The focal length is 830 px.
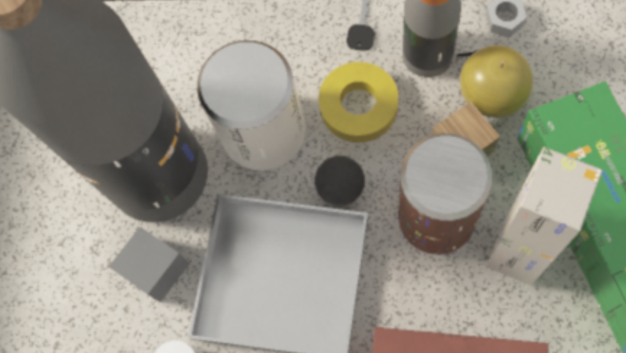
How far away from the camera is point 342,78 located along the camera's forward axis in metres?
0.73

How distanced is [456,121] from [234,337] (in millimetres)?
254

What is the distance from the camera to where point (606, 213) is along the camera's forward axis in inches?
24.63

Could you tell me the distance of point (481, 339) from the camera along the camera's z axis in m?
0.60

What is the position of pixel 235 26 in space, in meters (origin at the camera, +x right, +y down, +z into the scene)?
(-0.071, -0.139, 0.776)

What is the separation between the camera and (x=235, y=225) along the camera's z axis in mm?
715

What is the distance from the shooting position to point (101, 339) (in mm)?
699

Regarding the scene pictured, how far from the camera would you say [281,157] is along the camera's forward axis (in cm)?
70.9

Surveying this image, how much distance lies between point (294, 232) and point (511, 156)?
0.20 m

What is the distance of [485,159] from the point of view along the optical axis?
0.59 metres

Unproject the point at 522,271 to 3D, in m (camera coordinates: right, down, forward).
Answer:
(0.166, 0.075, 0.649)

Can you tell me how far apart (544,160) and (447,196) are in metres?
0.09

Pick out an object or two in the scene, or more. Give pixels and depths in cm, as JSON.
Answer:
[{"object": "can", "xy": [442, 192], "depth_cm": 58.5}, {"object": "key", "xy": [361, 32], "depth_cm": 76.0}, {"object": "box", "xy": [544, 216], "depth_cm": 50.7}]

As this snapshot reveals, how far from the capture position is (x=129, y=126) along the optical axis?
0.55m
